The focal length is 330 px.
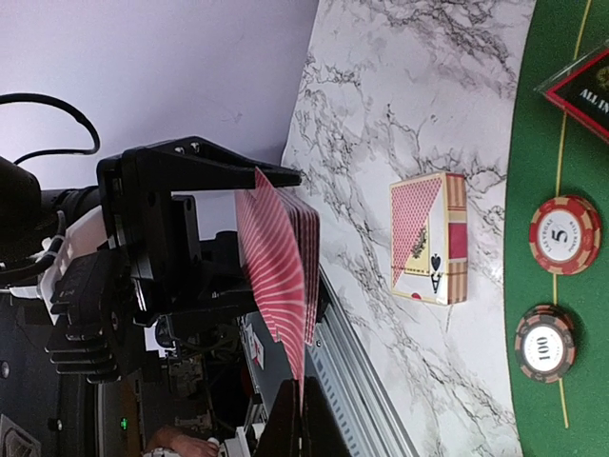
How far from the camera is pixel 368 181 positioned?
0.33 meters

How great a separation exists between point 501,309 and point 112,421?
4648 mm

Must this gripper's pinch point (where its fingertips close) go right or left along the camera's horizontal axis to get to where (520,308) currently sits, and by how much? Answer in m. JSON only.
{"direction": "right", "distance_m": 0.134}

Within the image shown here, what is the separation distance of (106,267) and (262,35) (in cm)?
48.2

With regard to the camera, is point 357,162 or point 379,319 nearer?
point 379,319

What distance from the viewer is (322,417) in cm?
7.0

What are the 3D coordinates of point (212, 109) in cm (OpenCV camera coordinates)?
(-14.4, -19.9, 52.6)

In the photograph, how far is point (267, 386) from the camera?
0.69 metres

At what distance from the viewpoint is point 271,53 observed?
0.49 meters

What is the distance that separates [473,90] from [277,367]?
23.13 inches

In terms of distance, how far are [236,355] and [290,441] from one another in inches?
128.54

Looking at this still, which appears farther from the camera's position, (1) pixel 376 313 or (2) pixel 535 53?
(1) pixel 376 313

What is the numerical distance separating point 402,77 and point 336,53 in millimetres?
149

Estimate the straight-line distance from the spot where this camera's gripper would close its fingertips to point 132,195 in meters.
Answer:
0.12

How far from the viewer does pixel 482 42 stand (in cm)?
17.8

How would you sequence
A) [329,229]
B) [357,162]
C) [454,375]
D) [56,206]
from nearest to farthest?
1. [56,206]
2. [454,375]
3. [357,162]
4. [329,229]

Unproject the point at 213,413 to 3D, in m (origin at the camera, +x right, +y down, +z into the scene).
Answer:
(-0.778, 1.750, 2.663)

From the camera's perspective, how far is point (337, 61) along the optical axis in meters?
0.38

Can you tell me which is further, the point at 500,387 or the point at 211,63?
the point at 211,63

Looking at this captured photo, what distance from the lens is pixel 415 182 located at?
23.1 cm

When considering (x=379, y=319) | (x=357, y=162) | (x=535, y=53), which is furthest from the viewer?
(x=357, y=162)

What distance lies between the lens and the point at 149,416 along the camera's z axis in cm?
275.9

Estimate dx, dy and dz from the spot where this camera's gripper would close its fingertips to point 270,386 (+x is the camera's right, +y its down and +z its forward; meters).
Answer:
(-0.059, 0.302, 0.574)

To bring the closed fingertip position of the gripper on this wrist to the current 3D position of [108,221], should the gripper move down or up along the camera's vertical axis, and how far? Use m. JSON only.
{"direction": "up", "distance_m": 0.054}

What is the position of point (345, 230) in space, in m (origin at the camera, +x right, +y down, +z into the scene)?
(0.056, 0.005, 0.369)

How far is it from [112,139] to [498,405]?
0.61m

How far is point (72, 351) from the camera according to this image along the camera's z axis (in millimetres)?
84
